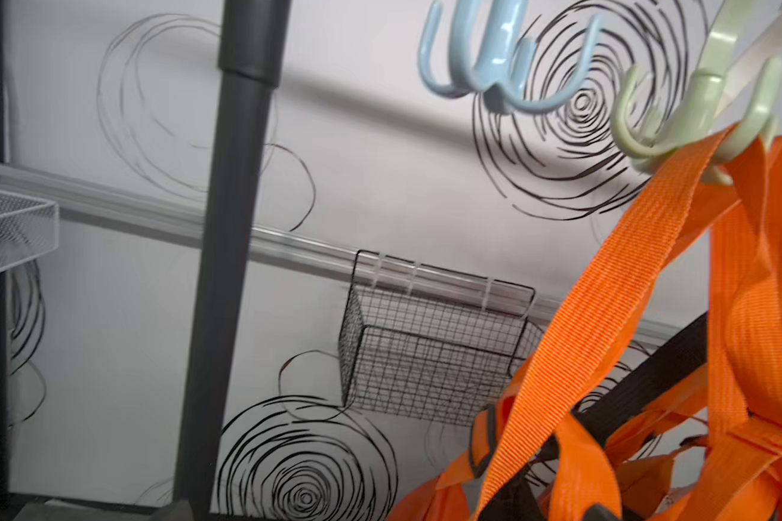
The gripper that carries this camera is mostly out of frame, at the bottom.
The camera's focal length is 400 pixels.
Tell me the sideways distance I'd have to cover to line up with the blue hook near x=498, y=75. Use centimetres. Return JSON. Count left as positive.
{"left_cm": -5.1}
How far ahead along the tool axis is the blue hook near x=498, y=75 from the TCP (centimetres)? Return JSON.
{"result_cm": 13.8}
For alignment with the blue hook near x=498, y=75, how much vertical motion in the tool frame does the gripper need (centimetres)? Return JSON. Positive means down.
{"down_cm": -8.8}
